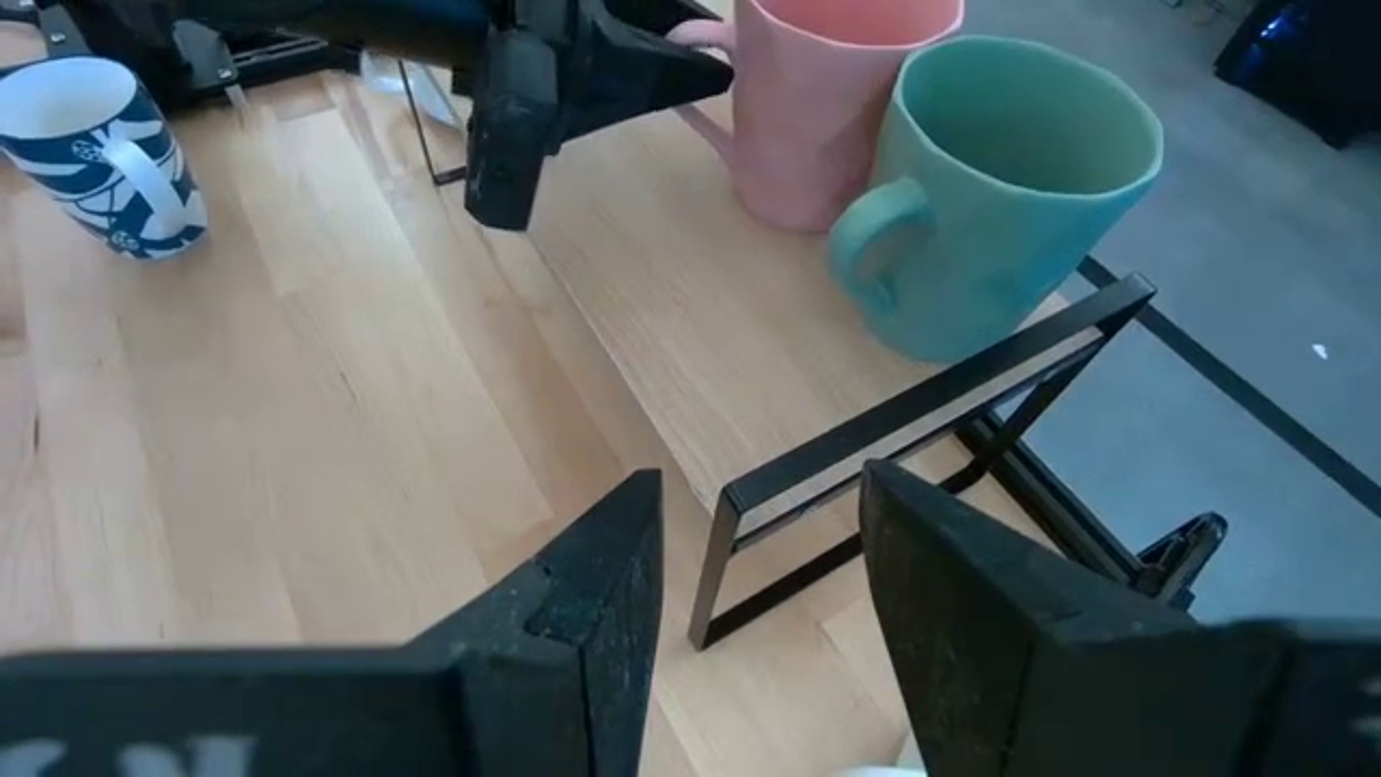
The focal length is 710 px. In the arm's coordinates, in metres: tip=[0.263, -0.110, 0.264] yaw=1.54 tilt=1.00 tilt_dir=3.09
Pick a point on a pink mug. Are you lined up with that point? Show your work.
Pink mug: pixel (816, 52)
Going straight down, the gripper lands: below the picture
Gap right in the picture ≈ 0.034 m
Gap up in the picture ≈ 0.191 m
Picture right, in the arm's axes = (cos(yaw), sin(yaw)) = (cos(1.54), sin(1.54)) = (0.031, 1.000)
Picture up, in the arm's axes = (-sin(yaw), cos(yaw)) = (-1.000, 0.031)
Move = gap right × picture right + gap up × picture up = 0.034 × (0.031, 1.000) + 0.191 × (-1.000, 0.031) = (-0.190, 0.040) m
New position = tip + move = (0.263, -0.110) + (-0.190, 0.040) = (0.073, -0.070) m
Length of the move = √((-0.190)² + 0.040²) = 0.194 m
Lined up (within 0.02 m)? 0.194 ≥ 0.02, so no
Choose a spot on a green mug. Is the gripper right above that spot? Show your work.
Green mug: pixel (1023, 141)
Going straight down, the gripper lands: below the picture
Gap right in the picture ≈ 0.116 m
Gap up in the picture ≈ 0.180 m
Picture right, in the arm's axes = (cos(yaw), sin(yaw)) = (cos(1.54), sin(1.54)) = (0.031, 1.000)
Picture up, in the arm's axes = (-sin(yaw), cos(yaw)) = (-1.000, 0.031)
Move = gap right × picture right + gap up × picture up = 0.116 × (0.031, 1.000) + 0.180 × (-1.000, 0.031) = (-0.176, 0.122) m
New position = tip + move = (0.263, -0.110) + (-0.176, 0.122) = (0.087, 0.012) m
Length of the move = √((-0.176)² + 0.122²) = 0.214 m
Lined up (within 0.02 m)? 0.214 ≥ 0.02, so no
